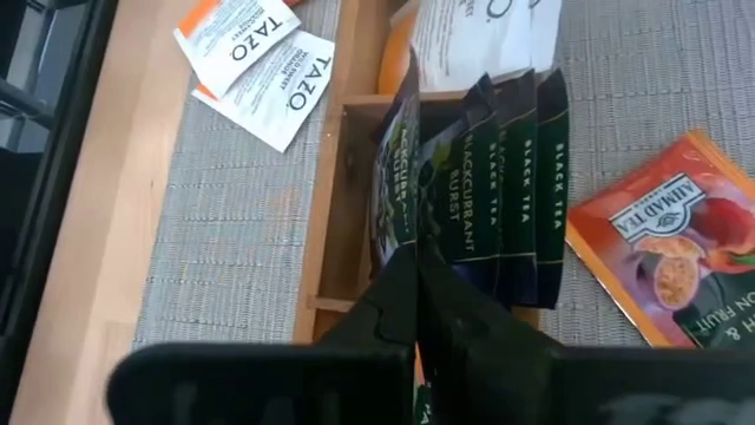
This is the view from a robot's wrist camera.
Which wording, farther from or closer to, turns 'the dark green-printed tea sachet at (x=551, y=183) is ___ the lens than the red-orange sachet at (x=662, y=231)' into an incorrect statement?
farther from

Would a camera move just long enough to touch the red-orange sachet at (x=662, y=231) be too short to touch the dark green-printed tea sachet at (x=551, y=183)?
no

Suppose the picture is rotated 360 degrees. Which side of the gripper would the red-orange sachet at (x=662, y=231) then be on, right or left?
right

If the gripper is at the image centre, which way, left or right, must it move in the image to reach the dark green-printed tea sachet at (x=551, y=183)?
right

